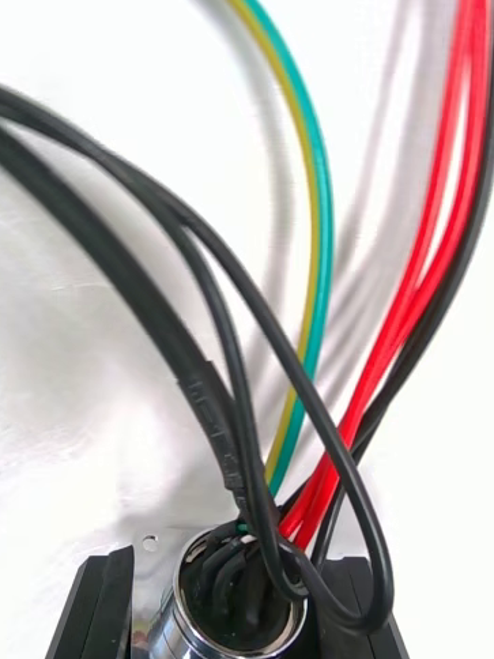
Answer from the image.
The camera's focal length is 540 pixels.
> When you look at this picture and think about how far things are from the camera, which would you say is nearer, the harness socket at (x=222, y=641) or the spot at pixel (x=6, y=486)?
The harness socket at (x=222, y=641), it seems.
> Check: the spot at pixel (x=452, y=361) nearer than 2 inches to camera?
No.
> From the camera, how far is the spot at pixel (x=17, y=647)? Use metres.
It's 0.125 metres away.
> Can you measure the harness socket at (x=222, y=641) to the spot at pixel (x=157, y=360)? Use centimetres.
That's roughly 5.0 centimetres.
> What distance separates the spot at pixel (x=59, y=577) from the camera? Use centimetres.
The spot at pixel (x=59, y=577) sits about 11.9 centimetres away.
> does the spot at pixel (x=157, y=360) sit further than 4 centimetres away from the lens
Yes.
